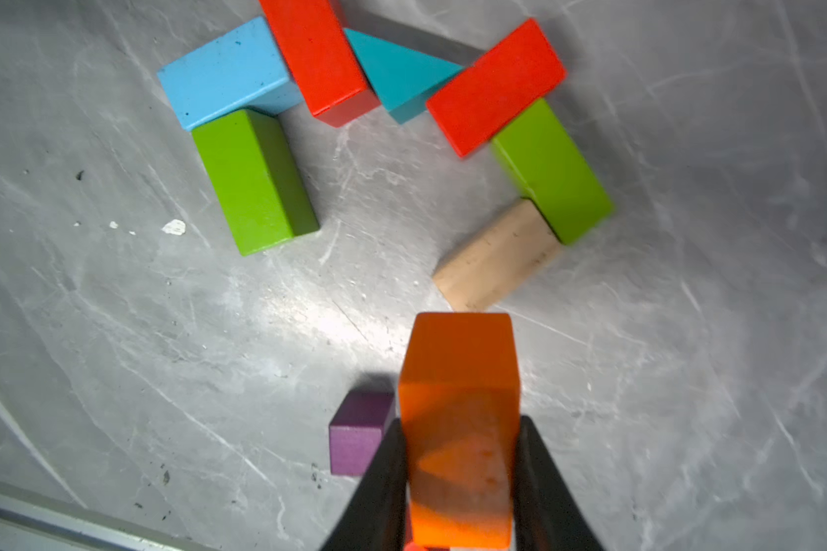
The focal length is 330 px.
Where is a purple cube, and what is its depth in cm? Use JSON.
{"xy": [359, 424], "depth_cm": 18.2}
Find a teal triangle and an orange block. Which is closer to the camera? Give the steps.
Teal triangle: at (405, 74), depth ~ 15.4 cm
Orange block: at (457, 389), depth ~ 7.9 cm
Comparison: 7.9 < 15.4
Closer: orange block
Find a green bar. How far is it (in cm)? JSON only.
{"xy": [243, 146], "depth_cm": 16.3}
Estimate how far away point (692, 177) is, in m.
0.184
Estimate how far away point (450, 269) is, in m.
0.167
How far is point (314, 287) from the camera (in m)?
0.201
